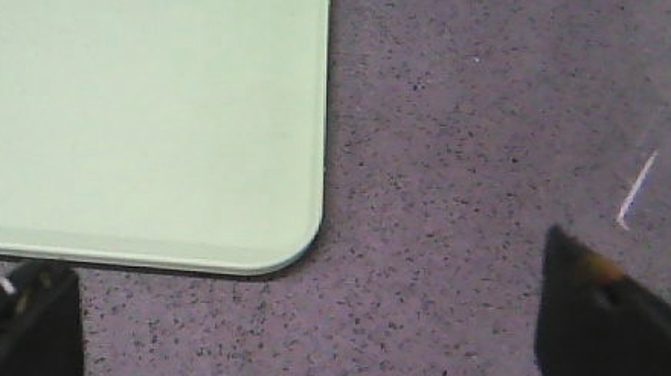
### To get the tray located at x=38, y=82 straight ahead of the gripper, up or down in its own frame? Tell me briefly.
It's down.

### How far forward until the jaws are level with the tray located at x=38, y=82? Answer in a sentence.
Along the gripper's pointing direction, the tray lies ahead of the fingertips by 283 millimeters.

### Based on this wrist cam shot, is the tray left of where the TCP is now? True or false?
true

